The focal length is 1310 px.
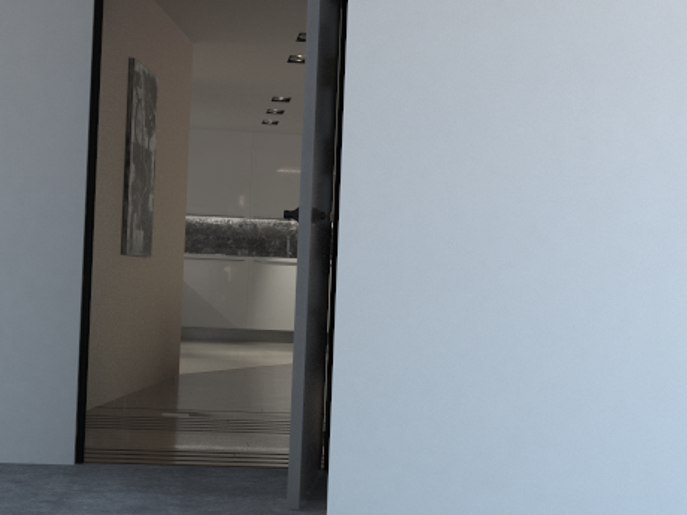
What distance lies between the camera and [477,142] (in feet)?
12.0

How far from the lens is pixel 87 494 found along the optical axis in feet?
14.3

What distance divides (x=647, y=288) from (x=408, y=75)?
0.89 m

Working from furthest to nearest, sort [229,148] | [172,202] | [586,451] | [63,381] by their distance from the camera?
[229,148], [172,202], [63,381], [586,451]

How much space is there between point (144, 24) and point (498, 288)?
198 inches

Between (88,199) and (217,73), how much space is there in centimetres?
641

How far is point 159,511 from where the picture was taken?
413 cm

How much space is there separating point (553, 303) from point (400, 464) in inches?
24.3

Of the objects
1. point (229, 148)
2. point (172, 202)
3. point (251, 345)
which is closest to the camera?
point (172, 202)

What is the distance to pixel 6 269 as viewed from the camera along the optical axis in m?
5.02

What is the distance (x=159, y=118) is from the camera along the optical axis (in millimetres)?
8725

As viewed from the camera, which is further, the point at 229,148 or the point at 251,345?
the point at 229,148

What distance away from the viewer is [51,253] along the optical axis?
5044 mm

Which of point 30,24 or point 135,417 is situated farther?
point 135,417

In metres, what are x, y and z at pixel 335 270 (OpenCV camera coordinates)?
(-0.03, 0.05, 5.19)

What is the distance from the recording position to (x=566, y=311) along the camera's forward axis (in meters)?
3.64

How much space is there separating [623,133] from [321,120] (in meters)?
1.24

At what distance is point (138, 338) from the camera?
8.32 metres

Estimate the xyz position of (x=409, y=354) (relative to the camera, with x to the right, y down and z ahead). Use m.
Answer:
(0.18, 0.27, 3.66)

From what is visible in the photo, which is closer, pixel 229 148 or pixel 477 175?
pixel 477 175

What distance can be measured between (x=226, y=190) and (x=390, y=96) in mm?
12158

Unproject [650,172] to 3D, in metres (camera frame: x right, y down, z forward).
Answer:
(0.85, -0.23, 3.64)

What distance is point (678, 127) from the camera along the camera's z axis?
3.64m
